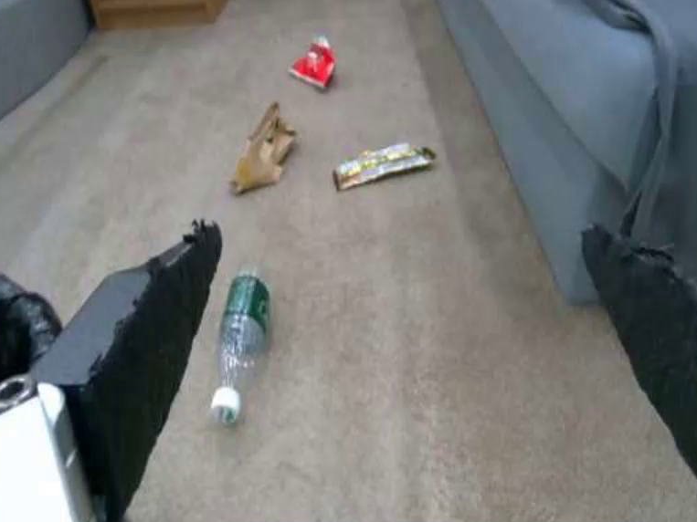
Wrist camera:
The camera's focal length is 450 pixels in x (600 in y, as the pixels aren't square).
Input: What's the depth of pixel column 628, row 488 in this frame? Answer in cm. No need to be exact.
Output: 47 cm
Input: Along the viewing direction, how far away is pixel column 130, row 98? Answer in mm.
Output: 1205 mm
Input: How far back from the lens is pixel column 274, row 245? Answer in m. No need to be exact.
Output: 0.77 m
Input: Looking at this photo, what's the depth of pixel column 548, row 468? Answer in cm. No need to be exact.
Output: 49 cm
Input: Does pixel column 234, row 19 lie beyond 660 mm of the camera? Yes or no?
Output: yes
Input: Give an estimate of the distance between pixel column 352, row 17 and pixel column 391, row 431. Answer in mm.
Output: 1274 mm
